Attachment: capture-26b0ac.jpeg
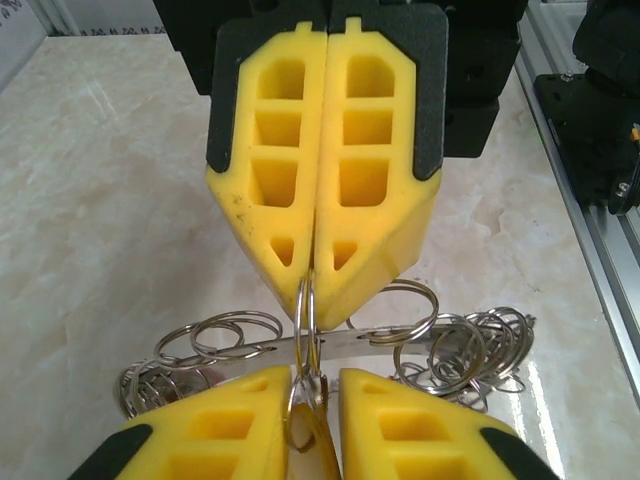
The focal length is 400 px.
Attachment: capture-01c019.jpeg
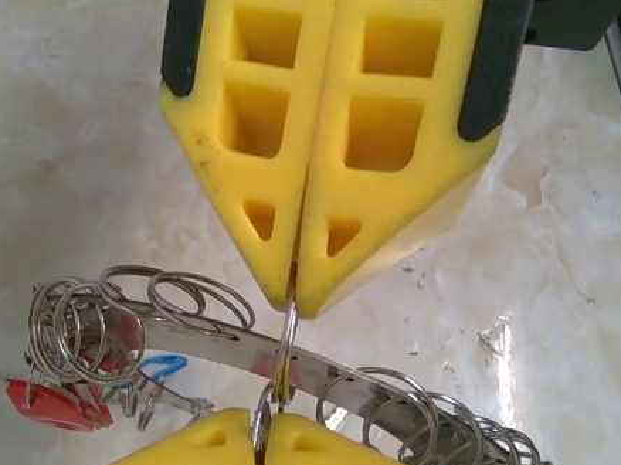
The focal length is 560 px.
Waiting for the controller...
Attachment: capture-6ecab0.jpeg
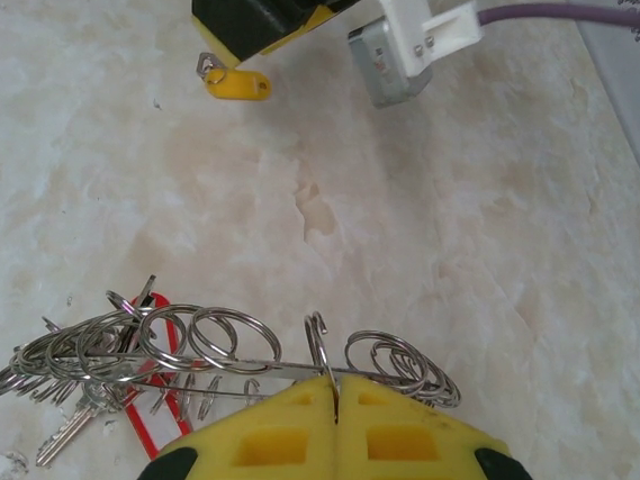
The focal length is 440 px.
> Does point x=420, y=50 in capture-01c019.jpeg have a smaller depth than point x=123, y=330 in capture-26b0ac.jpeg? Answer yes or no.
Yes
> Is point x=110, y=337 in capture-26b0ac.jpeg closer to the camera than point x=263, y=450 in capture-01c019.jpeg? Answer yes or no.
No
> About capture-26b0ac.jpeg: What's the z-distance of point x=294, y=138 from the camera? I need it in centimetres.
9.1
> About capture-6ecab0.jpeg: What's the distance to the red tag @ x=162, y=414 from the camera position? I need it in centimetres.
23.5
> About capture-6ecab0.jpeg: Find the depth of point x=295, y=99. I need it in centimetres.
34.2
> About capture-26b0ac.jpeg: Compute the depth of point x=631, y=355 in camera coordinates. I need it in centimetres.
29.0
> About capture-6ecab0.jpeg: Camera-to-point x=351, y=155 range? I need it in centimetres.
34.4
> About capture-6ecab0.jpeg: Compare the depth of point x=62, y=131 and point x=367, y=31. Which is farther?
point x=62, y=131
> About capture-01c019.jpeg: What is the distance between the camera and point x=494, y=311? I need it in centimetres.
30.2
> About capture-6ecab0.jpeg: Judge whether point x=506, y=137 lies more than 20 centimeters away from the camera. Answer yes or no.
Yes
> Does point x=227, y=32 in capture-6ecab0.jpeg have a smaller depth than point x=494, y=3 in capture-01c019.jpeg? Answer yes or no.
No
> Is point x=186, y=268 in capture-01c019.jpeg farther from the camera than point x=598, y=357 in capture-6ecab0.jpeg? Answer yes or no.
No
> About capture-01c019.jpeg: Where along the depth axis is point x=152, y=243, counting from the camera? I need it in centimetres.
30.1
